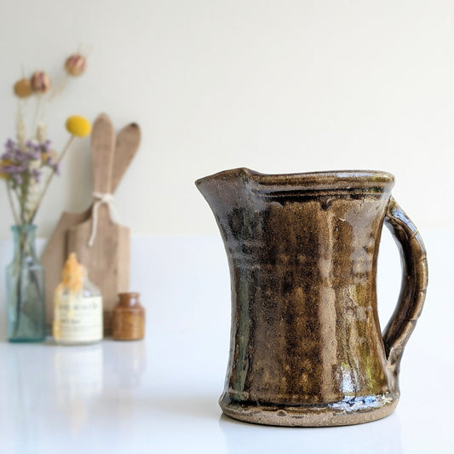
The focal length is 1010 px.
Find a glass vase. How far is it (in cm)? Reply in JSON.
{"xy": [25, 289], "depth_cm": 116.8}
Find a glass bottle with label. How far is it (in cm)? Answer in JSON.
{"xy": [77, 307], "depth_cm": 110.9}
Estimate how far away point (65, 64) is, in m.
1.241
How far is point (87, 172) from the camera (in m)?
1.242
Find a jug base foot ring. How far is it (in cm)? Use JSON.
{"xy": [308, 412], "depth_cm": 69.3}
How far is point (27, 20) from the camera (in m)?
1.256
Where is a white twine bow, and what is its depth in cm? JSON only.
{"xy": [94, 212], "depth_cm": 120.1}
